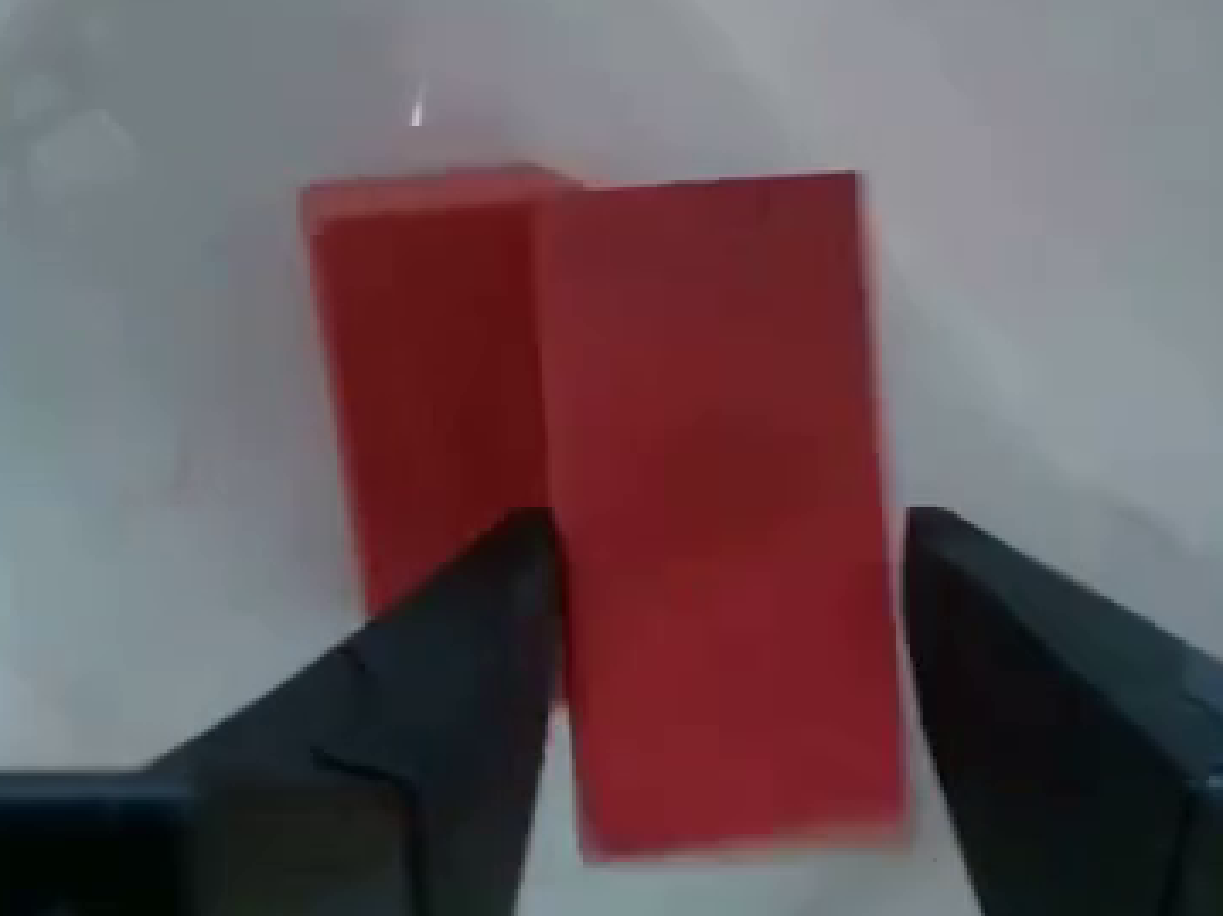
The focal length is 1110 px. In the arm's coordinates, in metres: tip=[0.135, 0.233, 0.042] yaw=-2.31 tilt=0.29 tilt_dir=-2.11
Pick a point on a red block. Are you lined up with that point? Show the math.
Red block: pixel (710, 481)
Spot straight below the gripper: (736, 549)
Offset right in the image ~ -0.008 m
Offset up in the image ~ 0.013 m
Image right, in the arm's axes = (cos(yaw), sin(yaw)) = (cos(-2.31), sin(-2.31)) = (-0.674, -0.739)
Image up, in the arm's axes = (-sin(yaw), cos(yaw)) = (0.739, -0.674)
Move = offset right * image right + offset up * image up = -0.008 * (-0.674, -0.739) + 0.013 * (0.739, -0.674) = (0.015, -0.003) m
Goal = tip + move = (0.135, 0.233) + (0.015, -0.003) = (0.150, 0.230) m
Length of the move = sqrt(0.015**2 + (-0.003)**2) = 0.015 m
Lined up (within 0.02 m)? 0.015 < 0.02, so yes
